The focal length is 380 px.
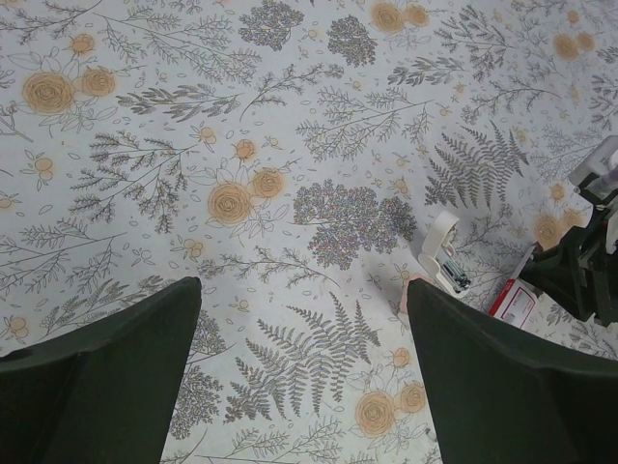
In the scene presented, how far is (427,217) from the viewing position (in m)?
0.399

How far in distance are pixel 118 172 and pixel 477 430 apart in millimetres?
334

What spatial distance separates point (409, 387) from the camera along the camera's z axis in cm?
36.1

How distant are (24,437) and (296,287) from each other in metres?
0.291

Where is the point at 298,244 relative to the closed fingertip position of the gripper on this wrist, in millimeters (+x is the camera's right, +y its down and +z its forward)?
(-8, -12, 209)

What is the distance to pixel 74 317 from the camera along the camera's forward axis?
0.985 ft

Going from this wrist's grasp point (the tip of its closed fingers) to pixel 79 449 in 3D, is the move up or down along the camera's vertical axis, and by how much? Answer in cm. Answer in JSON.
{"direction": "down", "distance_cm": 2.4}

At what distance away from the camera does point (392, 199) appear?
1.286ft

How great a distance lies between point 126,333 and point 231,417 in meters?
0.262

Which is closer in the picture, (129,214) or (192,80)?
(129,214)

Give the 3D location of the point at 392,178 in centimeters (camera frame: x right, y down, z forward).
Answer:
(8.6, -6.2, 39.6)

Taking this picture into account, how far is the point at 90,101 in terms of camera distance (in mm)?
332

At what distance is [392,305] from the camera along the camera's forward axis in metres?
0.371

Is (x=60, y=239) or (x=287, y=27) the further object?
(x=287, y=27)

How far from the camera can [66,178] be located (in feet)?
1.037

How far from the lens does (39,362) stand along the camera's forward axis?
0.067 meters

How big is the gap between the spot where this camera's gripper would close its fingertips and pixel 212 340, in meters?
0.205

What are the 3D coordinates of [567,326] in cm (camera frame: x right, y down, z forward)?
(29.0, 10.1, 42.1)

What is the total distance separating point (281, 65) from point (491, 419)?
1.250ft

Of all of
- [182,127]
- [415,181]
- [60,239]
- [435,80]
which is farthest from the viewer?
[435,80]

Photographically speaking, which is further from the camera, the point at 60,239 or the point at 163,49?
the point at 163,49

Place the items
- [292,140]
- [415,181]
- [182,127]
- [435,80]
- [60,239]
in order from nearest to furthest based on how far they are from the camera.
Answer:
[60,239] → [182,127] → [292,140] → [415,181] → [435,80]

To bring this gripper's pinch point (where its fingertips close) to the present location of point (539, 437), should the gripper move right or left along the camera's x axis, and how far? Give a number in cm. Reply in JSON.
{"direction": "right", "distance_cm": 4.4}

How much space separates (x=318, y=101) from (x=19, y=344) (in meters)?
0.339

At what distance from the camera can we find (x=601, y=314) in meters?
0.321

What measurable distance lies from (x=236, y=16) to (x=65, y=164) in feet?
0.726

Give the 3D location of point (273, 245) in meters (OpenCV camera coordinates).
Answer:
(-0.035, 0.007, 0.352)
